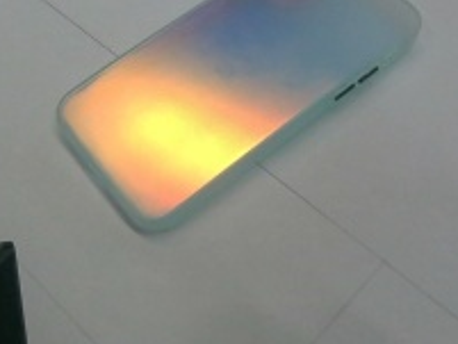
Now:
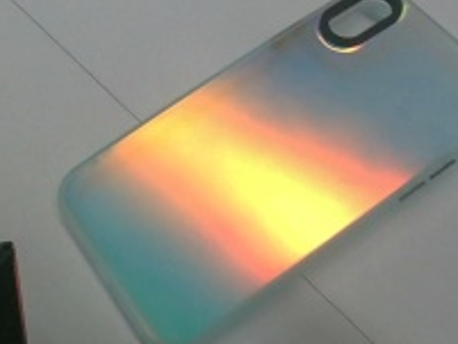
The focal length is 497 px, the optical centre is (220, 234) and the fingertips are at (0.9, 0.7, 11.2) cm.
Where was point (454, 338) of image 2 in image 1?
[385, 204]
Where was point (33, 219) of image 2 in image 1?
[36, 140]
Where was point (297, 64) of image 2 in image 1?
[248, 5]
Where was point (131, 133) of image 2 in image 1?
[111, 64]
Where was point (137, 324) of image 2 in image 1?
[126, 208]
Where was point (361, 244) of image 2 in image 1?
[307, 139]
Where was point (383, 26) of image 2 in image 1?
out of view
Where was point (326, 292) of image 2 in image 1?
[282, 178]
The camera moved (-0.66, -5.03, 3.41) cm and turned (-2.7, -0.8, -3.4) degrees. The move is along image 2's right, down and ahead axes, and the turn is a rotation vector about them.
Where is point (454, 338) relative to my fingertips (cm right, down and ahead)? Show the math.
In image 1: (385, 204)
Lens distortion: small
Without the rotation = (385, 204) rotated by (2.7, 0.8, 3.4) degrees = (396, 190)
Shift in y = 190 − 338 = -148 px
Pixels from centre = 190 − 234 = -44 px
Depth = (focal length × move down − pixels from centre × move ahead) / shift = (497 × (-5.03) − (-44) × 3.41) / (-148) = (-2499.91 − (-150.04)) / (-148) = -2349.87 / (-148) = 15.9 cm
Right of the camera = (x − centre x) × depth / focal length = (454 − 220) × 15.9 / 497 = 7.5 cm
Down from the camera = (y − centre y) × depth / focal length = (338 − 234) × 15.9 / 497 = 3.3 cm
Offset = (right, down, depth) − fingertips = (7.5, 3.3, 15.9) − (0.9, 0.7, 11.2) = (6.6, 2.6, 4.7) cm
Between the fingers? no
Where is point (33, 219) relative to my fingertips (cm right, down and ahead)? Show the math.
In image 1: (36, 140)
Lens distortion: small
Without the rotation = (36, 140) rotated by (2.7, 0.8, 3.4) degrees = (49, 105)
Shift in y = 105 − 219 = -114 px
Pixels from centre = 105 − 234 = -129 px
Depth = (focal length × move down − pixels from centre × move ahead) / shift = (497 × (-5.03) − (-129) × 3.41) / (-114) = (-2499.91 − (-439.89)) / (-114) = -2060.02 / (-114) = 18.1 cm
Right of the camera = (x − centre x) × depth / focal length = (33 − 220) × 18.1 / 497 = -6.8 cm
Down from the camera = (y − centre y) × depth / focal length = (219 − 234) × 18.1 / 497 = -0.5 cm
Offset = (right, down, depth) − fingertips = (-6.8, -0.5, 18.1) − (0.9, 0.7, 11.2) = (-7.7, -1.2, 6.9) cm
Between the fingers? no
